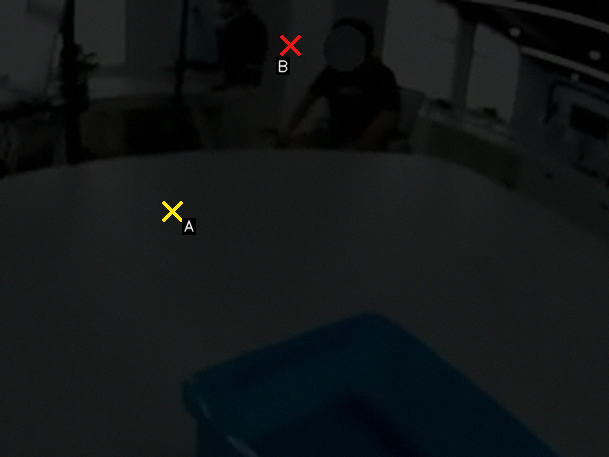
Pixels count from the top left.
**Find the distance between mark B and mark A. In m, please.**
4.10m.

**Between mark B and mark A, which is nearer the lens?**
Mark A.

